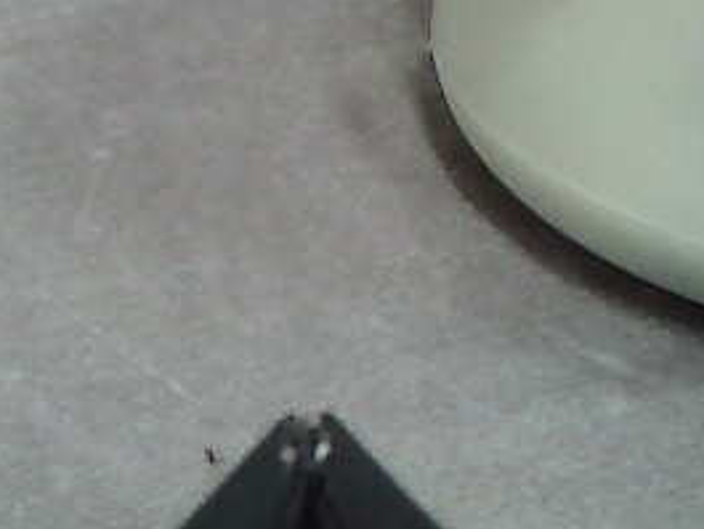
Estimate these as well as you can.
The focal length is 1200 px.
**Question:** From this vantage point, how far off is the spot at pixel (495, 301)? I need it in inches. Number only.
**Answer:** 12.4

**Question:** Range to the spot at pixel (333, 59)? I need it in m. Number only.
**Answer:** 0.420

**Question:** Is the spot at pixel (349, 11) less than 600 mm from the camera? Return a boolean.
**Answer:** True

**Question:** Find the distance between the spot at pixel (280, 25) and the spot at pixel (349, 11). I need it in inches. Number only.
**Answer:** 1.1

